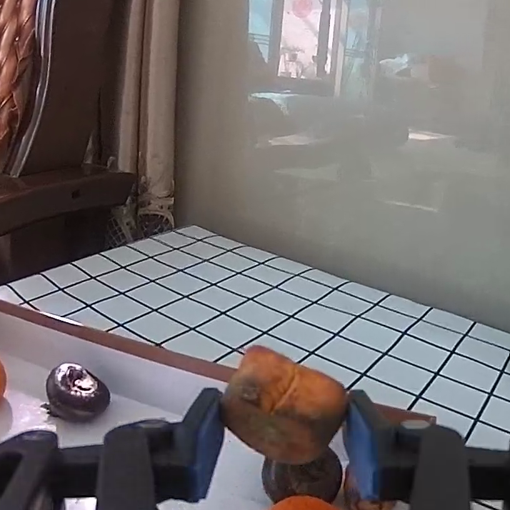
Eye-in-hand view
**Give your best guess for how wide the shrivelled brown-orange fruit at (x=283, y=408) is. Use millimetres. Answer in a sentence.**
Edge to edge, the shrivelled brown-orange fruit at (x=283, y=408) spans 29 mm.

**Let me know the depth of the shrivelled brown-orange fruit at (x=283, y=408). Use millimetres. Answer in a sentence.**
The shrivelled brown-orange fruit at (x=283, y=408) appears at a camera distance of 126 mm.

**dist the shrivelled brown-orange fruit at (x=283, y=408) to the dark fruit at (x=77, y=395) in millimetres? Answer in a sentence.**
Taking depth into account, the shrivelled brown-orange fruit at (x=283, y=408) and the dark fruit at (x=77, y=395) are 218 mm apart.

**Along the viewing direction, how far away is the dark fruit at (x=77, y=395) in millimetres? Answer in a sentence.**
The camera depth at the dark fruit at (x=77, y=395) is 300 mm.

